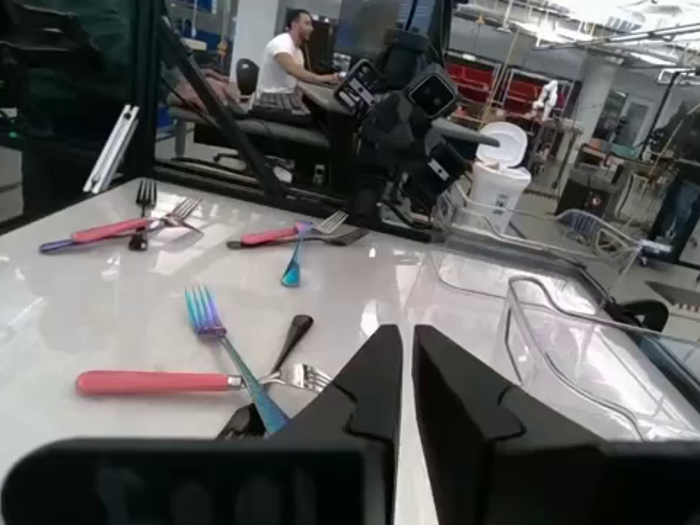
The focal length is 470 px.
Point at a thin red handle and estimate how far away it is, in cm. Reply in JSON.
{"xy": [99, 381], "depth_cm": 31.0}
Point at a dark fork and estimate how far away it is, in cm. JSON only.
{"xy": [139, 242], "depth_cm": 51.2}
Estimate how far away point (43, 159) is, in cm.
76.0
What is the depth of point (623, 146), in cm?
388.1
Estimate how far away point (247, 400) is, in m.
0.335
